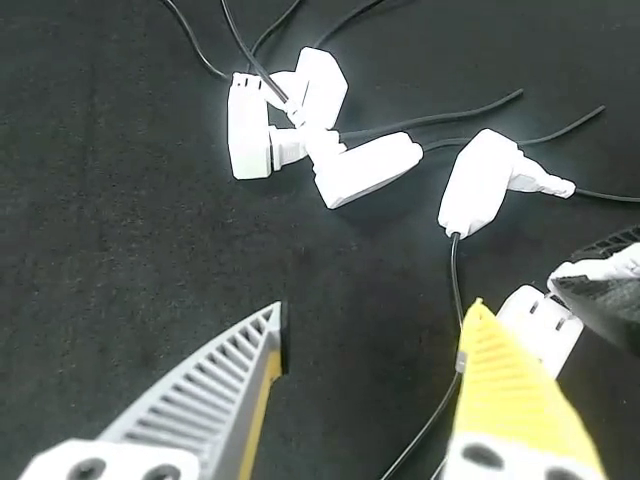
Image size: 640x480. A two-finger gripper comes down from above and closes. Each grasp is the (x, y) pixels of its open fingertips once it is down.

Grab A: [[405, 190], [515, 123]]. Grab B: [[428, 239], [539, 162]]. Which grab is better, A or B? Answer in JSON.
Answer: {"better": "B", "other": "slips"}

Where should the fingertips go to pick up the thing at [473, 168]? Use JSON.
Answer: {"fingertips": [[448, 147], [519, 225]]}

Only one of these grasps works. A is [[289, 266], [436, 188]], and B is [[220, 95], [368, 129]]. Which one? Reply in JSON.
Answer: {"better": "B", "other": "slips"}

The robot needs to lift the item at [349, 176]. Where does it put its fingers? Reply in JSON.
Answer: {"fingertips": [[214, 139], [362, 117]]}

